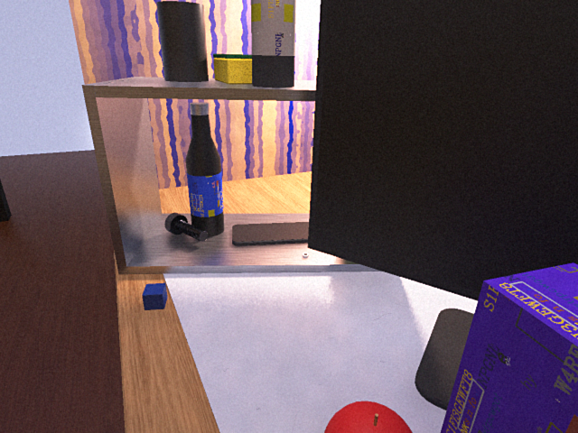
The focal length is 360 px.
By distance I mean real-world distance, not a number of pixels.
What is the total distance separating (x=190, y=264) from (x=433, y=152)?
39.3cm

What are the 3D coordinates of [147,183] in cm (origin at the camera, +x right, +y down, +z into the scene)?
(-25.8, -6.0, 66.3)

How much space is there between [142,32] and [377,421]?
853 millimetres

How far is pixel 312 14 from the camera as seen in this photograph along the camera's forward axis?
93.3 cm

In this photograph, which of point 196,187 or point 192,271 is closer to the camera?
point 192,271

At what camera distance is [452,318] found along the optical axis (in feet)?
1.554

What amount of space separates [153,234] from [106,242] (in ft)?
5.887

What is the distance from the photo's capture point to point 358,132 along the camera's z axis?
1.295 feet

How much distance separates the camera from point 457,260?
0.384 m

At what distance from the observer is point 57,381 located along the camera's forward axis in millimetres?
1282

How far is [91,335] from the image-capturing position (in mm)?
1495

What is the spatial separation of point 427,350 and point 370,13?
368 mm

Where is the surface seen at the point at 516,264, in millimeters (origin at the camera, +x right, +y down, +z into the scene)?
(222, 47, 355)

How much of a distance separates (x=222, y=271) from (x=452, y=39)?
1.423 ft

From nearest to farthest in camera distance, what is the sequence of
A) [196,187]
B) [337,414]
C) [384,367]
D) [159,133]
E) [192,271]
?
[337,414]
[384,367]
[192,271]
[196,187]
[159,133]

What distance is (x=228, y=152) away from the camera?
0.976 m

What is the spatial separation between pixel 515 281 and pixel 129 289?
49.7cm

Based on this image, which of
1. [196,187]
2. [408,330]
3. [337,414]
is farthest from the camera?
[196,187]

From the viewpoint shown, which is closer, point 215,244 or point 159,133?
point 215,244

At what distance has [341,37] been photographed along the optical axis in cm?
37.0

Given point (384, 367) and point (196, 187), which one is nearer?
point (384, 367)

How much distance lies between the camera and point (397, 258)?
42.0cm

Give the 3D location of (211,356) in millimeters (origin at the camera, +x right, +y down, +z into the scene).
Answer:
(-89, 162, 418)
